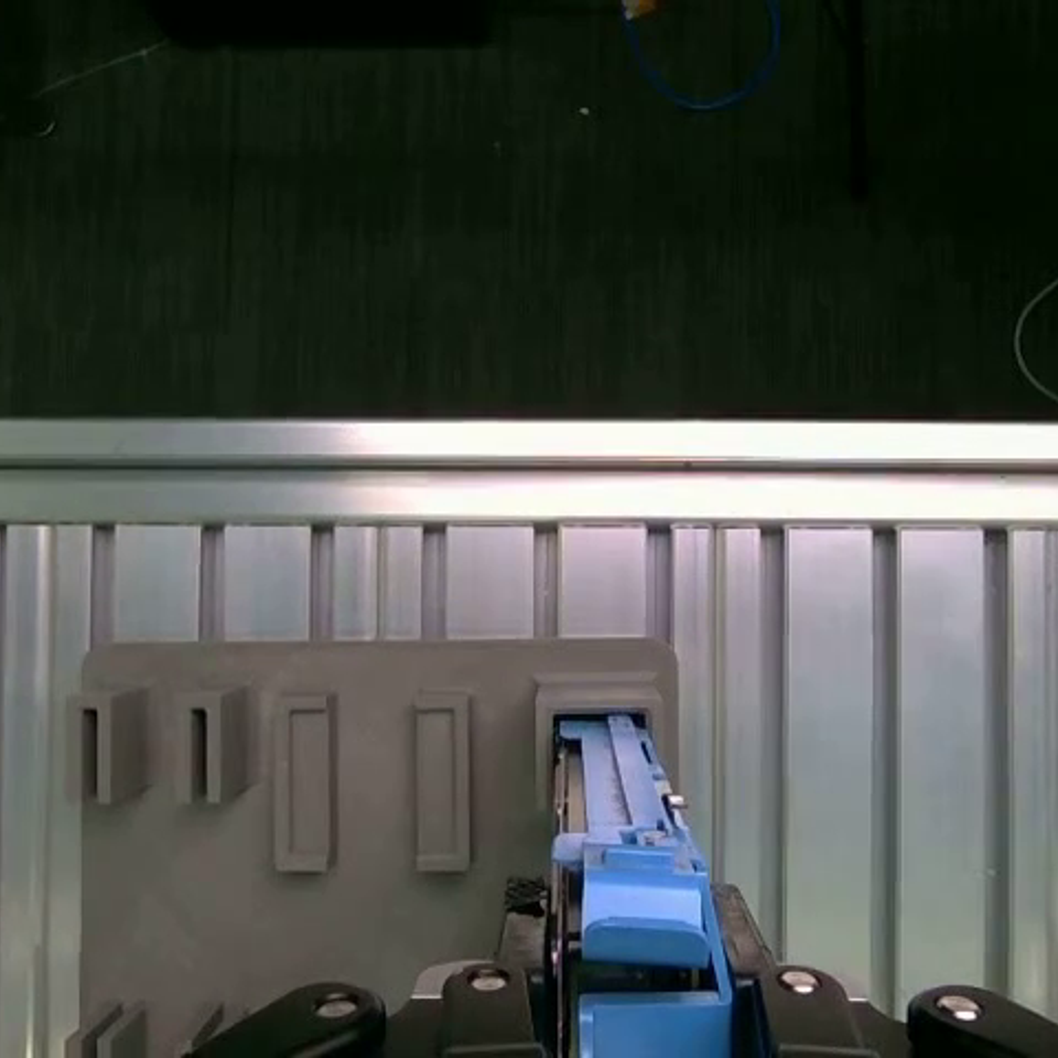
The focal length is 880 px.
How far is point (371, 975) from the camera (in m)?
0.295
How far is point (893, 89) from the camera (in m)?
1.130
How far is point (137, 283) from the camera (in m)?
1.138
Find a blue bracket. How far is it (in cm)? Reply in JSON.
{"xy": [649, 909], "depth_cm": 12.1}
